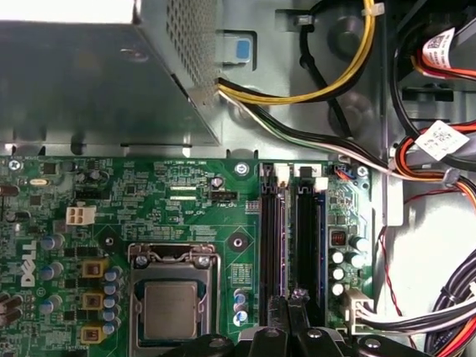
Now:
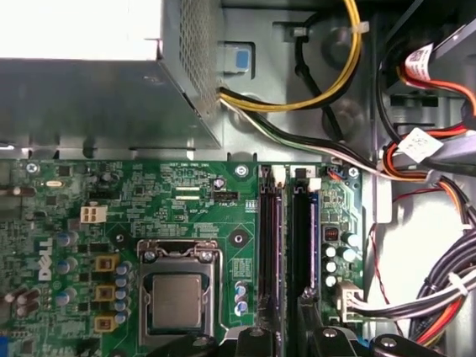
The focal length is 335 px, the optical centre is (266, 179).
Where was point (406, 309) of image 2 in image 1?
[422, 322]
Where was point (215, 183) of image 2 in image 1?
[213, 182]
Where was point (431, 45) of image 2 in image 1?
[452, 30]
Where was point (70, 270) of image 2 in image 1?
[55, 276]
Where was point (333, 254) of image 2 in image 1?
[340, 260]
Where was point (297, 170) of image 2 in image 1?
[301, 169]
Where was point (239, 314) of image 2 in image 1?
[238, 324]
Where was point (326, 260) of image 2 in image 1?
[333, 266]
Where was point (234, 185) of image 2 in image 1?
[233, 185]
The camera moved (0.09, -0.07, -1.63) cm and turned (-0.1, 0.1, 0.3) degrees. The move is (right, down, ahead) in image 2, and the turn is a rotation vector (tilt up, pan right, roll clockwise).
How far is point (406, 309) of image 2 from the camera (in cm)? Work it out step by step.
Match in image 1: (422, 322)
Lens distortion: small
Without the rotation = (422, 322) rotated by (0.1, -0.1, -0.3) degrees = (422, 320)
Shift in x = 422 - 406 = 16 px
Pixels from centre = 422 - 266 = 156 px
Depth = (focal length · move right - pixels from centre · move ahead) / shift = (335 · 0.09 - 156 · (-1.63)) / 16 = (30.15 - (-254.28)) / 16 = 284.43 / 16 = 17.8 cm
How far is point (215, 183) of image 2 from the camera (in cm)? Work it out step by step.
Match in image 1: (213, 182)
Lens distortion: small
Without the rotation = (213, 182) rotated by (0.1, -0.1, -0.3) degrees = (212, 182)
Shift in x = 212 - 215 = -3 px, too small to triangulate
Depth ≈ 21.5 cm
